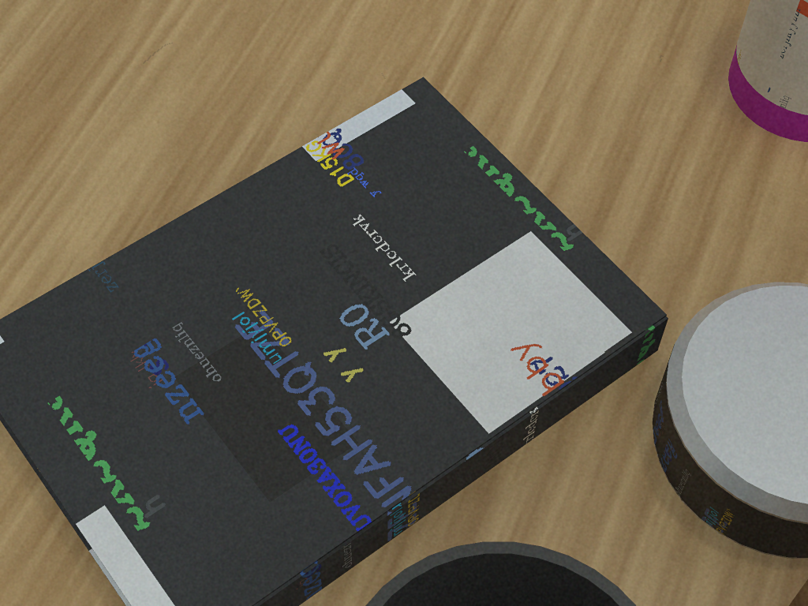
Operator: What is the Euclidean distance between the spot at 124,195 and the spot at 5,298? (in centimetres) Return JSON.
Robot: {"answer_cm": 5.8}
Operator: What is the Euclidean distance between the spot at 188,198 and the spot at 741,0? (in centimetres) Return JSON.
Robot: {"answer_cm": 24.1}
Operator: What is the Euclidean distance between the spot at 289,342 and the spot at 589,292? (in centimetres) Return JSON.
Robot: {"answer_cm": 10.1}
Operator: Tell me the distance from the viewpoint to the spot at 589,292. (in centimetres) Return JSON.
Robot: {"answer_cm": 44.6}
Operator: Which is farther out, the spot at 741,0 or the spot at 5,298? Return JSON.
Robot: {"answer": "spot at 741,0"}
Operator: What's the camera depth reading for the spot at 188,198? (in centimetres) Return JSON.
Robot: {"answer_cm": 49.3}
